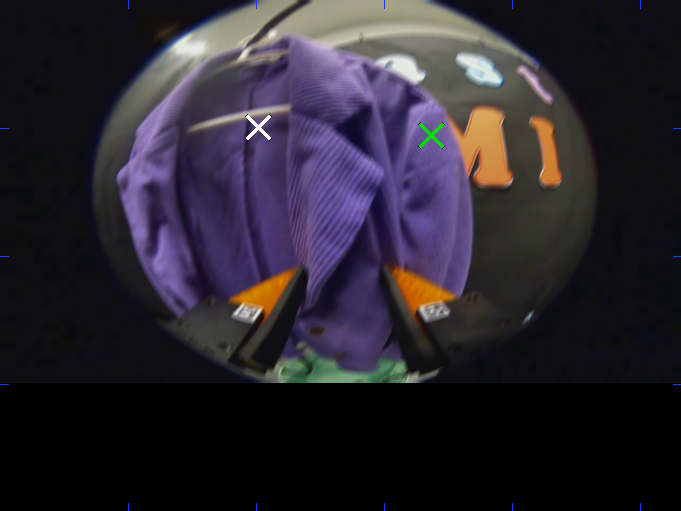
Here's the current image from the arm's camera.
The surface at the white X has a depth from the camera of 13.5 cm.
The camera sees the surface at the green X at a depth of 10.5 cm.
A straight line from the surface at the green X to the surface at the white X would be 14.9 cm long.
